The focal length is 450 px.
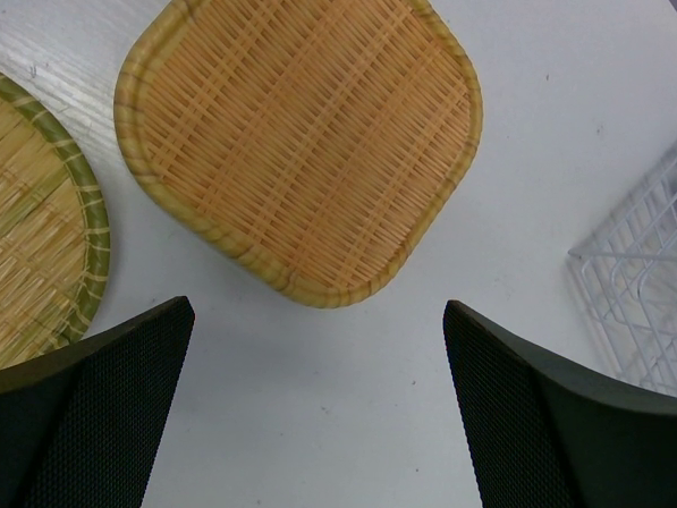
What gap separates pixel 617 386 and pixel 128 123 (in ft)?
0.73

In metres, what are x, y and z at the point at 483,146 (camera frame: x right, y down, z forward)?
(0.111, -0.082, 0.338)

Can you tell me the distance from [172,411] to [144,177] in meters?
0.14

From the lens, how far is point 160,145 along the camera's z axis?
22.7cm

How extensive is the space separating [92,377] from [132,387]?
19 mm

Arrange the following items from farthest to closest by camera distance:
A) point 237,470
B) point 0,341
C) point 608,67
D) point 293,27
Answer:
point 608,67
point 237,470
point 293,27
point 0,341

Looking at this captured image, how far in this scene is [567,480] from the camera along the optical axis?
0.07m

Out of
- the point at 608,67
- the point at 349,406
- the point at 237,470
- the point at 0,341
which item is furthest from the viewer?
the point at 608,67

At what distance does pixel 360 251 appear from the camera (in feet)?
0.96

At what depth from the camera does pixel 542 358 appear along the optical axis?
0.09 metres

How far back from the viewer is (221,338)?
0.895 feet

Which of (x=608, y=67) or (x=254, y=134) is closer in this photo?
(x=254, y=134)

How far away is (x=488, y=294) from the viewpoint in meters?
0.37

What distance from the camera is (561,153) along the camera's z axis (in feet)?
1.24

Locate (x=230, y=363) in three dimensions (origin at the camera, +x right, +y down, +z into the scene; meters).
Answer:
(-0.068, 0.069, 0.278)

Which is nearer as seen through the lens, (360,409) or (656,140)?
(360,409)

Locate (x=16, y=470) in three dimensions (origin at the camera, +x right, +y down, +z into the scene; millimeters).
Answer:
(-50, 34, 68)

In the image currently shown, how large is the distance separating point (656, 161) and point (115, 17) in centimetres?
48.0

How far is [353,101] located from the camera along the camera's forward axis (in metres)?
0.28

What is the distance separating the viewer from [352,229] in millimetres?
289

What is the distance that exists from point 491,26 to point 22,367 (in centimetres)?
35.0

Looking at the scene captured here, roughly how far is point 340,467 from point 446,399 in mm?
102

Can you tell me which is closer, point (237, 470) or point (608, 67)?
point (237, 470)
